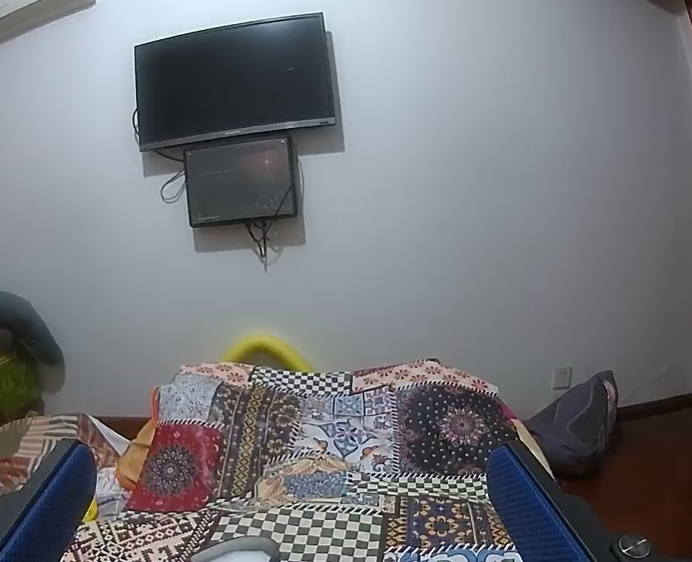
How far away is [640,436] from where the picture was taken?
1616mm

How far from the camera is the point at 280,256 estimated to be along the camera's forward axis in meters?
1.666

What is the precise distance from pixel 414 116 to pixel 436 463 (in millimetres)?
1220

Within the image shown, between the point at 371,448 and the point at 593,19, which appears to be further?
the point at 593,19

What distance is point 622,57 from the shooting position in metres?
1.547

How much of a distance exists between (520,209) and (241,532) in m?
1.501

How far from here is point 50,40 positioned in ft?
4.994

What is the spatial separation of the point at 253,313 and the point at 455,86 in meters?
1.135

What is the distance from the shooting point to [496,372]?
5.690 ft

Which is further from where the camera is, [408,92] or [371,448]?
[408,92]

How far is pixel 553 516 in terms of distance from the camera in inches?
3.34

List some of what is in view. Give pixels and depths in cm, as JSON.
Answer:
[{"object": "bag", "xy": [577, 420], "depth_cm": 144.8}]

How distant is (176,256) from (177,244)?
0.049 meters

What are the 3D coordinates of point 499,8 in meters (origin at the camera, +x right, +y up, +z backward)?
(0.632, 1.068, -1.531)

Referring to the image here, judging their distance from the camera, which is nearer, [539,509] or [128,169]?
[539,509]

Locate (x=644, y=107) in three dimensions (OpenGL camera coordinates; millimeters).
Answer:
(1282, 748, -1575)

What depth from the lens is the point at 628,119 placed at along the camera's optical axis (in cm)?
158.5

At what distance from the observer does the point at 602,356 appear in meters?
1.724
